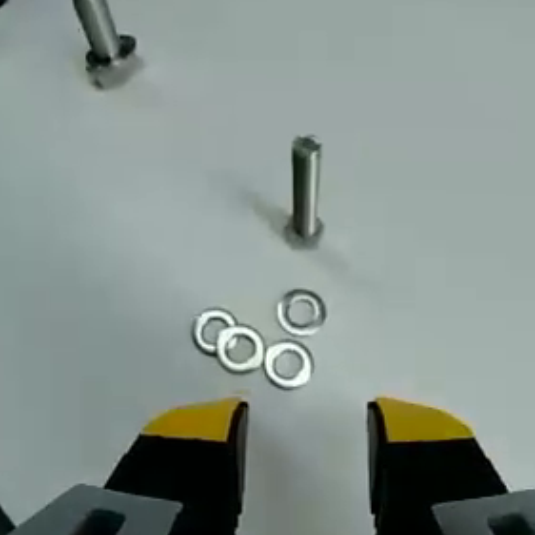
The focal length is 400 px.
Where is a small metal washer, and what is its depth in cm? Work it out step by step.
Location: (294, 297)
Edge pixels: (277, 313), (326, 313)
Apparent size = 326 − 277 = 49 px
Real size ≈ 1.9 cm
Distance from the camera = focal length × real size ÷ apparent size = 400 × 1.9 ÷ 49 = 15.5 cm
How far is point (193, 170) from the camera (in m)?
0.189
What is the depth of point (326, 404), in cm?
13.7
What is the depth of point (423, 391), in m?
0.138
